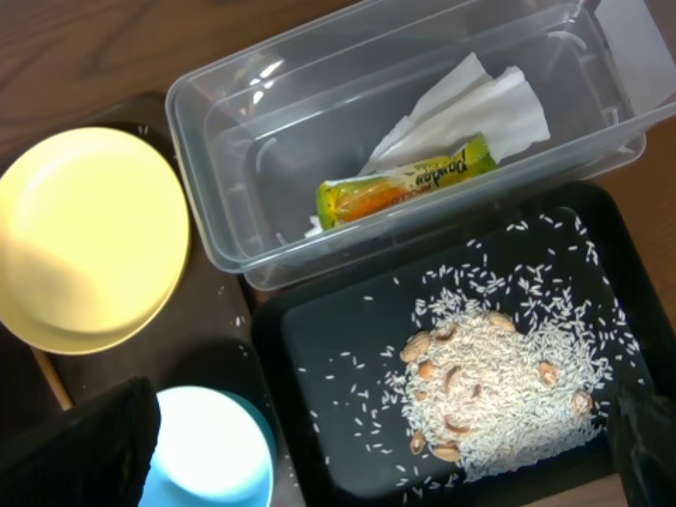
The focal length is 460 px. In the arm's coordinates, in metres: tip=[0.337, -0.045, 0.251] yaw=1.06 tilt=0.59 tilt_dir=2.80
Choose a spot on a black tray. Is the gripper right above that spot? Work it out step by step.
Black tray: at (320, 321)
Going straight down, the gripper lands at: (415, 350)
Error right in the picture ≈ -0.073 m
Error up in the picture ≈ 0.020 m
Picture right, in the arm's axes = (cos(yaw), sin(yaw)) = (cos(1.06), sin(1.06)) = (0.489, 0.872)
Picture up, in the arm's axes = (-sin(yaw), cos(yaw)) = (-0.872, 0.489)
Move = error right * picture right + error up * picture up = -0.073 * (0.489, 0.872) + 0.020 * (-0.872, 0.489) = (-0.053, -0.054) m
Target = tip + move = (0.337, -0.045) + (-0.053, -0.054) = (0.284, -0.099) m
Length of the move = sqrt((-0.053)^2 + (-0.054)^2) = 0.076 m
Lined up (within 0.02 m)? 0.076 >= 0.02, so no
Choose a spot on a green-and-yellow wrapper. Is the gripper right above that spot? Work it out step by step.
Green-and-yellow wrapper: at (351, 197)
Going straight down, the gripper lands at: (415, 350)
Error right in the picture ≈ -0.044 m
Error up in the picture ≈ 0.109 m
Picture right, in the arm's axes = (cos(yaw), sin(yaw)) = (cos(1.06), sin(1.06)) = (0.489, 0.872)
Picture up, in the arm's axes = (-sin(yaw), cos(yaw)) = (-0.872, 0.489)
Move = error right * picture right + error up * picture up = -0.044 * (0.489, 0.872) + 0.109 * (-0.872, 0.489) = (-0.117, 0.015) m
Target = tip + move = (0.337, -0.045) + (-0.117, 0.015) = (0.220, -0.030) m
Length of the move = sqrt((-0.117)^2 + 0.015^2) = 0.118 m
Lined up (within 0.02 m)? 0.118 >= 0.02, so no
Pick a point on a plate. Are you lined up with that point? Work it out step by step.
Plate: at (86, 230)
Going straight down, the gripper lands at: (415, 350)
Error right in the picture ≈ -0.280 m
Error up in the picture ≈ 0.095 m
Picture right, in the arm's axes = (cos(yaw), sin(yaw)) = (cos(1.06), sin(1.06)) = (0.489, 0.872)
Picture up, in the arm's axes = (-sin(yaw), cos(yaw)) = (-0.872, 0.489)
Move = error right * picture right + error up * picture up = -0.280 * (0.489, 0.872) + 0.095 * (-0.872, 0.489) = (-0.220, -0.198) m
Target = tip + move = (0.337, -0.045) + (-0.220, -0.198) = (0.117, -0.243) m
Length of the move = sqrt((-0.220)^2 + (-0.198)^2) = 0.296 m
Lined up (within 0.02 m)? 0.296 >= 0.02, so no
